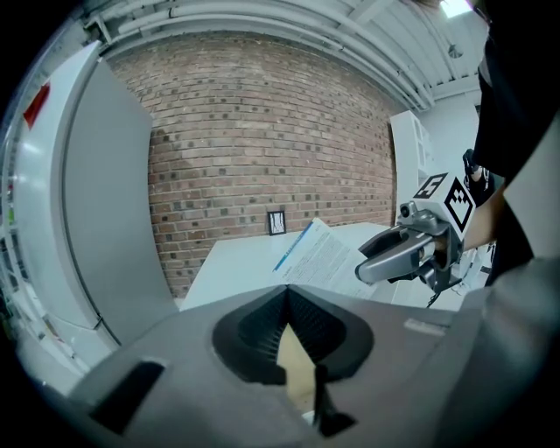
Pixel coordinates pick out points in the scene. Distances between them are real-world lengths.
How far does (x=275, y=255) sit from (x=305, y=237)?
411 millimetres

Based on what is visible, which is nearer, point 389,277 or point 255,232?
point 389,277

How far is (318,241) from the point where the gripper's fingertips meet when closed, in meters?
0.063

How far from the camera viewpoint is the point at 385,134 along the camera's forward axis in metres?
1.109

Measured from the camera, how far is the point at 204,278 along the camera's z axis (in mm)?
372

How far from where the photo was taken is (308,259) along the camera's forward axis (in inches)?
5.99

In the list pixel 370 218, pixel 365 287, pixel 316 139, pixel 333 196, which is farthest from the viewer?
pixel 370 218

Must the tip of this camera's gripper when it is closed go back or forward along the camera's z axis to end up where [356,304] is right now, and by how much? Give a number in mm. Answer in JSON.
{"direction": "back", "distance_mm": 45}

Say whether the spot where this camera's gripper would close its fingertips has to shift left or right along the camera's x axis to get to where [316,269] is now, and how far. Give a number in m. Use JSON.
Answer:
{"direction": "right", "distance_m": 0.032}

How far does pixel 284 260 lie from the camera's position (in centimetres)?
15.3

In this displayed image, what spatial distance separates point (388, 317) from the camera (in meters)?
0.046

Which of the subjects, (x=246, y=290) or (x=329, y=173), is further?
(x=329, y=173)

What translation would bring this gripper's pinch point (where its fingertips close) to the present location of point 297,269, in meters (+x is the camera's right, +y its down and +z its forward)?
(0.010, 0.003, 0.042)

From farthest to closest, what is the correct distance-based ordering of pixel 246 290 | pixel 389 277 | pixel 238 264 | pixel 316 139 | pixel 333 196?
1. pixel 333 196
2. pixel 316 139
3. pixel 238 264
4. pixel 246 290
5. pixel 389 277

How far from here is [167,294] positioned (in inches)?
23.78

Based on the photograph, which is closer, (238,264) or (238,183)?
(238,264)

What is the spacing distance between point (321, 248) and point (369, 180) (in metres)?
1.294

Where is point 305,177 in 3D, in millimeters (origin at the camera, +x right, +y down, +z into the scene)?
(159, -311, 879)

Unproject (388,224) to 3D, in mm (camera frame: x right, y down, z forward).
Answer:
(1248, 27, 1314)

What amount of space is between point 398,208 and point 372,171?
56.3cm

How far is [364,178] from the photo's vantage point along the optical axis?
106.6cm

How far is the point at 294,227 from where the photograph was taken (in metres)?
0.911

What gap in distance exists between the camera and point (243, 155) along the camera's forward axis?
72.6 cm

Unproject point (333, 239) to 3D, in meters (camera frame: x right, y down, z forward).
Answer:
(0.062, 0.021, 0.153)

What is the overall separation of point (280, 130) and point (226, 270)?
2.832 ft

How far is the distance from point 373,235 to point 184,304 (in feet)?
3.051

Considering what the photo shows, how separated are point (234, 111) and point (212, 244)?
0.842 meters
